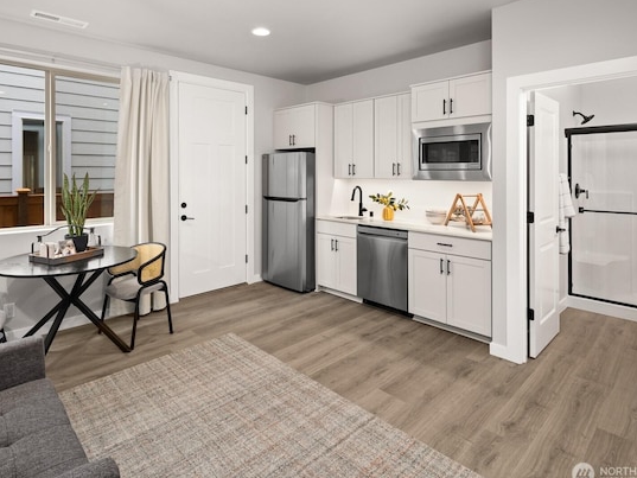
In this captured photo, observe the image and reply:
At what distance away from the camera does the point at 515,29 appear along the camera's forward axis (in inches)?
121

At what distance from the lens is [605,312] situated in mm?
4333

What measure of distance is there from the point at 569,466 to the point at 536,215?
1806 millimetres

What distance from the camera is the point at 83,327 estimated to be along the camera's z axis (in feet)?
12.7

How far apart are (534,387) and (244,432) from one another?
1978 millimetres

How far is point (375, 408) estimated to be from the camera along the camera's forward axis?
2.58m

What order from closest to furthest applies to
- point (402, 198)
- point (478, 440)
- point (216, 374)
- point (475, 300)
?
1. point (478, 440)
2. point (216, 374)
3. point (475, 300)
4. point (402, 198)

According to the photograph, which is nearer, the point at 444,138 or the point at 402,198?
the point at 444,138

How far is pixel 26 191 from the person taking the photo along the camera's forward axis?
11.9ft

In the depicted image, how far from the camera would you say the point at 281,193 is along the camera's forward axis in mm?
5131

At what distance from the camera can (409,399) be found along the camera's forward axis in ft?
8.85

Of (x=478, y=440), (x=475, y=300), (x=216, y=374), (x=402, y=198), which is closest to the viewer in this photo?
(x=478, y=440)

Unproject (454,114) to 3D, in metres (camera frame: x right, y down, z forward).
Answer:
(1.24, -1.14, 3.79)

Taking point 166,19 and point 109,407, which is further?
point 166,19

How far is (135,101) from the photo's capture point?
4041mm

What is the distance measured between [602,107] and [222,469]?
15.7ft

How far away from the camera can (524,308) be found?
322cm

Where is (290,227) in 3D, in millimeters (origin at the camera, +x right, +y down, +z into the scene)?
(-361, -148, 5086)

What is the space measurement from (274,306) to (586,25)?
358 centimetres

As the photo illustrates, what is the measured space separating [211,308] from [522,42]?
3.70m

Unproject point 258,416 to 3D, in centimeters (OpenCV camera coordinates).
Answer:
(-37, 107, 246)

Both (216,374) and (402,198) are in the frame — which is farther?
(402,198)

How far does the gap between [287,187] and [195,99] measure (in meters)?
1.49
